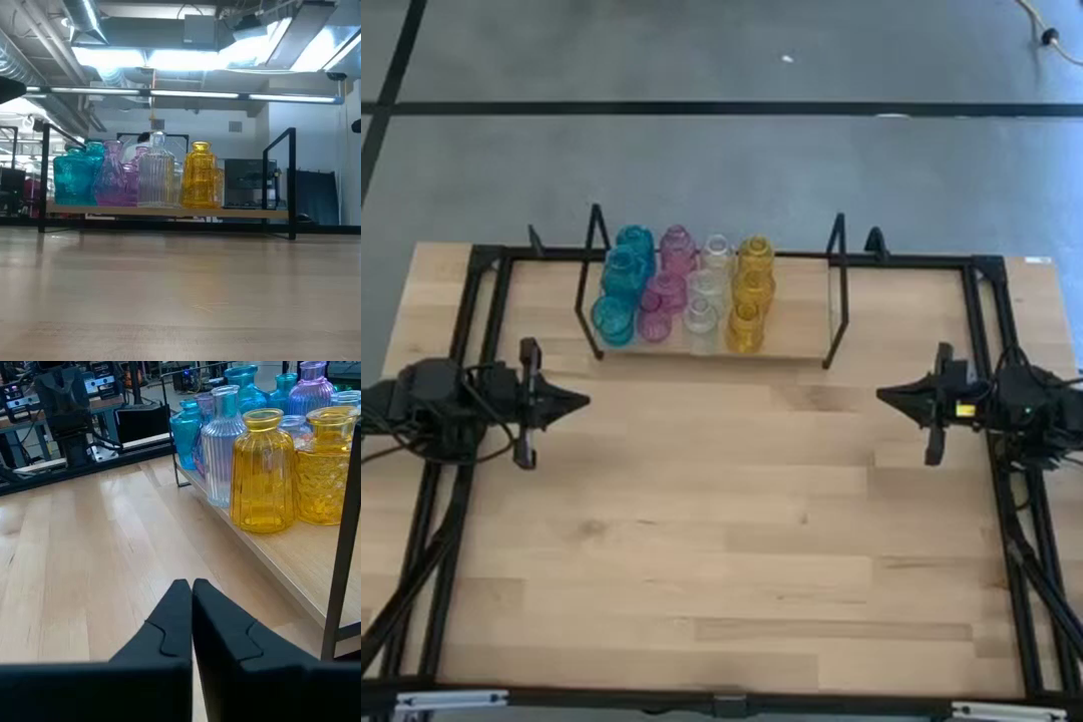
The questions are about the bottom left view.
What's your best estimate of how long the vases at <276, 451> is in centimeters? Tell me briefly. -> Looks like 12.0 centimeters.
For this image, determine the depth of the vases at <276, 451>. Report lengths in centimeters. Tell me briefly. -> The depth is 28.9 centimeters.
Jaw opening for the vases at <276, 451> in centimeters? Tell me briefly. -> Around 5.6 centimeters across.
